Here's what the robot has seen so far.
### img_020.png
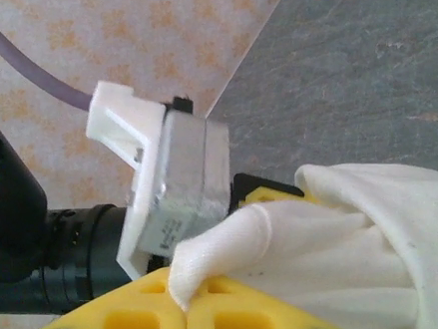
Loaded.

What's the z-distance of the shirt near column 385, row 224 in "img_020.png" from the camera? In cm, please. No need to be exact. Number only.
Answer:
14
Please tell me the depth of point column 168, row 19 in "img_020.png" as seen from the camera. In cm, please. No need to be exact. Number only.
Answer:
72
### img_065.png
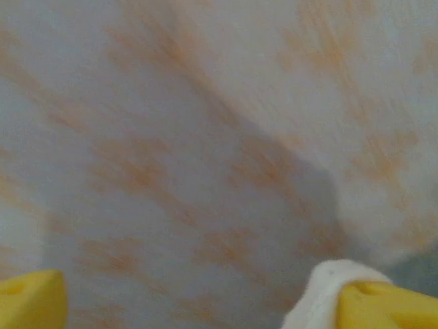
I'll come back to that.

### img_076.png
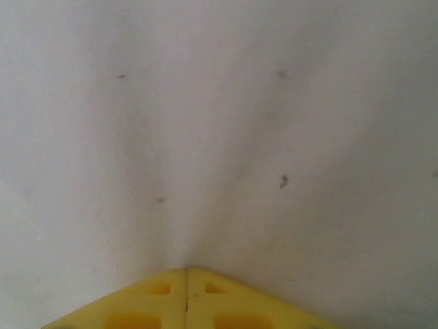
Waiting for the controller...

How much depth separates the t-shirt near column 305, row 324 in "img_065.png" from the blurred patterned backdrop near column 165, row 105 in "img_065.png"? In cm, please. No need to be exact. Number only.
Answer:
13
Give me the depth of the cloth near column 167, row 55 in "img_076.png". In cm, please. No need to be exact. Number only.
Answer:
8
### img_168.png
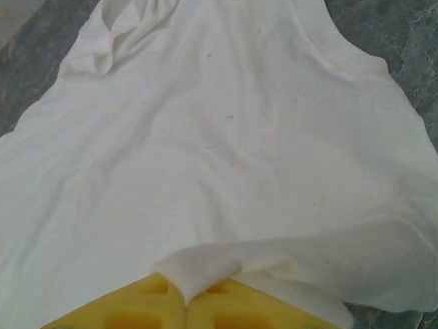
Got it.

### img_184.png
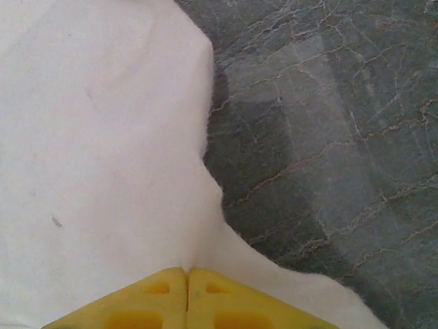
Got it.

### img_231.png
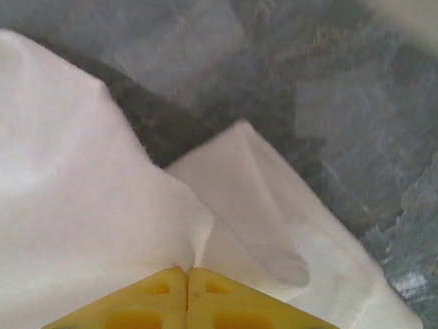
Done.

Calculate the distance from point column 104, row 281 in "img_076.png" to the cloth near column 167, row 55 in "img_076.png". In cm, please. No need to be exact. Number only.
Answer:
6
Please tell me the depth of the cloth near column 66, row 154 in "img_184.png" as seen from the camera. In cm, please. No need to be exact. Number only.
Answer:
14
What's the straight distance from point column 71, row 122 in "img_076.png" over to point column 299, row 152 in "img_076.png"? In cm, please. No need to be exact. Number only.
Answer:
5
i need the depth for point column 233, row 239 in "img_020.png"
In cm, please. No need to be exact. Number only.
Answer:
9
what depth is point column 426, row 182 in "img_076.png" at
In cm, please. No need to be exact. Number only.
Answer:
8
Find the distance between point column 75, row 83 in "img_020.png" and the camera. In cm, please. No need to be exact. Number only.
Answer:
64
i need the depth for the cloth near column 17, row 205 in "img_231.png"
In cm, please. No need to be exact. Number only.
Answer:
14
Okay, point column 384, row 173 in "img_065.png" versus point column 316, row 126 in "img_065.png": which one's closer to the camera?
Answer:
point column 316, row 126 in "img_065.png"
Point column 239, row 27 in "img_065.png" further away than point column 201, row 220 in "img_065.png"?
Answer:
Nope
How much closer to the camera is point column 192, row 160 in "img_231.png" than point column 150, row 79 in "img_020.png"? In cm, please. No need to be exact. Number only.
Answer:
59
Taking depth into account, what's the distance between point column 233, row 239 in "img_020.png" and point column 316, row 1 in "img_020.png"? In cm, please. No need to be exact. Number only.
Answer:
67
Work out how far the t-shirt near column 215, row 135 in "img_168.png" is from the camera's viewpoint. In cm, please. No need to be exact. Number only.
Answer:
35
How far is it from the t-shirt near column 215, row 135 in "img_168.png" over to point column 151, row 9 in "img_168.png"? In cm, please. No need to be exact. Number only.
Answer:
17
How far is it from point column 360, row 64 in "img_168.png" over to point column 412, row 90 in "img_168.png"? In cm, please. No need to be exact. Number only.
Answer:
4
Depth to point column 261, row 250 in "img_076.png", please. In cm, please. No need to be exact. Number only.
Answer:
9
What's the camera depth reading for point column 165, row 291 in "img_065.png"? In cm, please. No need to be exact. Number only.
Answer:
35
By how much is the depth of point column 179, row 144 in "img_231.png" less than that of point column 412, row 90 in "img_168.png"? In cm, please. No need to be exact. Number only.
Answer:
14
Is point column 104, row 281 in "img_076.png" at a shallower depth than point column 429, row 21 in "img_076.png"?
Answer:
Nope
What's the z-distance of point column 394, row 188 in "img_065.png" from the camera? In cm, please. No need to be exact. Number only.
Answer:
33
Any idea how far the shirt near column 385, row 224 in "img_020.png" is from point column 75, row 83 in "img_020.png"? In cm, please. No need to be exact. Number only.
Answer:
60
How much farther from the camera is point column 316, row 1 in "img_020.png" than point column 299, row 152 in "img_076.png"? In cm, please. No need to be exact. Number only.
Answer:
59
